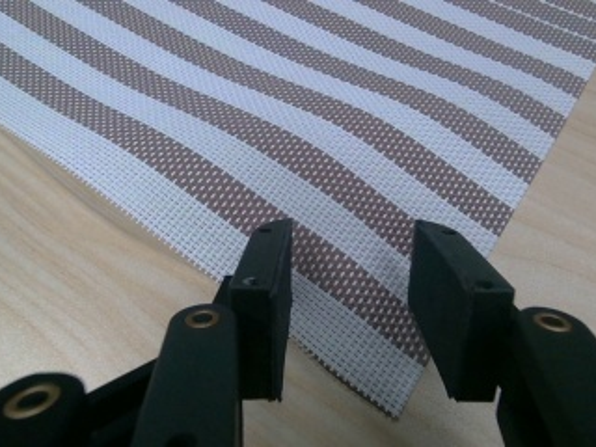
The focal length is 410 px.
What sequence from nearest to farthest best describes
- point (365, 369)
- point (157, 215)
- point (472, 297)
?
point (472, 297) < point (365, 369) < point (157, 215)

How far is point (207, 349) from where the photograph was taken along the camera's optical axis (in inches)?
2.38

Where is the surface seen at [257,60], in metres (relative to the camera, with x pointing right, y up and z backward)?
(-0.015, 0.063, -0.158)

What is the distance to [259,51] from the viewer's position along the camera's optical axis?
16.1cm

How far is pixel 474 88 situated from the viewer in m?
0.15

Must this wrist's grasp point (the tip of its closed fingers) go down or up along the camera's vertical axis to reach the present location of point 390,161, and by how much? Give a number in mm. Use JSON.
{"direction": "up", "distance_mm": 28}

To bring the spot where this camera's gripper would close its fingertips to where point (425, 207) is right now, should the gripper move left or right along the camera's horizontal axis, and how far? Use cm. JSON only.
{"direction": "right", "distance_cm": 2.4}

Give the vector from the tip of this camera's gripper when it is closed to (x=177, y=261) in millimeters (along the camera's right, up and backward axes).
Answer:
(-46, -2, -2)

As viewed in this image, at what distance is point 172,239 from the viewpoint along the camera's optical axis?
10.9 cm

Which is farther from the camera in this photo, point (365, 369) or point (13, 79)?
point (13, 79)

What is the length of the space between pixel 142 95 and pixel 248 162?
2.05 inches

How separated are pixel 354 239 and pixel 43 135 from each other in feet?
0.35

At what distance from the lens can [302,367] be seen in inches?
3.86

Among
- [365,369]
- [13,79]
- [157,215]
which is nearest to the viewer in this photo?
[365,369]

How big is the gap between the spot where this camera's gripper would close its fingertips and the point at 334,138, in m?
0.04

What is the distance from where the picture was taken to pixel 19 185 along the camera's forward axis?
0.13 m

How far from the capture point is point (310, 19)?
17.0 cm

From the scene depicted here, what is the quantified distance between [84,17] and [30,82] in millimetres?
42

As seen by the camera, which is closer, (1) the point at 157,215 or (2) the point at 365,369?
(2) the point at 365,369

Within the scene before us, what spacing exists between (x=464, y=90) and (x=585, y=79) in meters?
0.05

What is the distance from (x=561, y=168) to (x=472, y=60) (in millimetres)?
57

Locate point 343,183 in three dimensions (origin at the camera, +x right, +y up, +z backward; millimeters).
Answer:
(13, 12, -119)

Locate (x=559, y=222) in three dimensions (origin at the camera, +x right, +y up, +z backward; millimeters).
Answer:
(83, 0, -125)

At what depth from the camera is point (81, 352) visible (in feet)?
0.35

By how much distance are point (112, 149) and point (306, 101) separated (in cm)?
6.6

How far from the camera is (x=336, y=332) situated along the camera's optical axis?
0.310 feet
